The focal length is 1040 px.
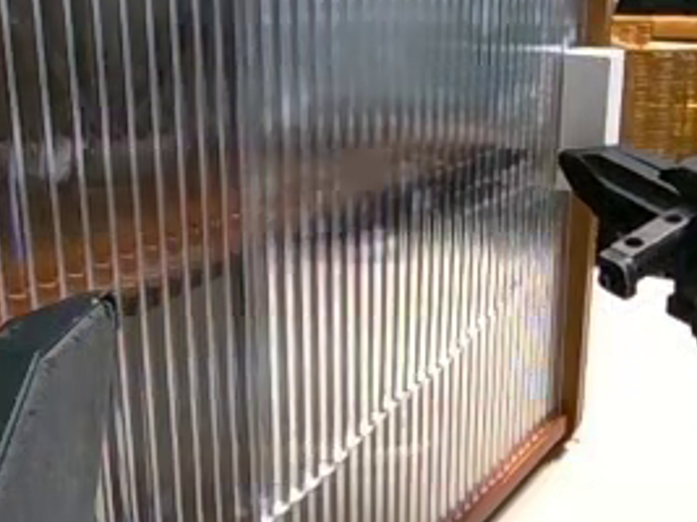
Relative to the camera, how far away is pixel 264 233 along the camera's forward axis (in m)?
0.271

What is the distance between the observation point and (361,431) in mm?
331

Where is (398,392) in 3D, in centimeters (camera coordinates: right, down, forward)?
(1.7, 4.5, 34.7)

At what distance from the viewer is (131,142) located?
226 mm

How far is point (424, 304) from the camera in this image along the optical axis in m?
0.350

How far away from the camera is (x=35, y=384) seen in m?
0.083

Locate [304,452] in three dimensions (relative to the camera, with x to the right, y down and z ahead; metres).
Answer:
(-0.013, 0.057, 0.304)

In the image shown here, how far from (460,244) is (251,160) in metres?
0.123

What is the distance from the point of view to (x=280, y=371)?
0.287 m

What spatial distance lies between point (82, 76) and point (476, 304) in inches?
8.28

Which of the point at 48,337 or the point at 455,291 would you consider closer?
the point at 48,337

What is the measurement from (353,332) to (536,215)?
0.133 meters

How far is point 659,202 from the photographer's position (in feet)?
1.163

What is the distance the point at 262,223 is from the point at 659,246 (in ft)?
0.442

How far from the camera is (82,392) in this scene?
0.314 feet

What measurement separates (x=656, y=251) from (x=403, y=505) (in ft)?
0.409

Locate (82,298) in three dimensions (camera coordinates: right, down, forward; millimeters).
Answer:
(-29, 4, 111)

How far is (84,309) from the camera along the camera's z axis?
104mm

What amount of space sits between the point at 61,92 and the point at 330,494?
0.164 metres
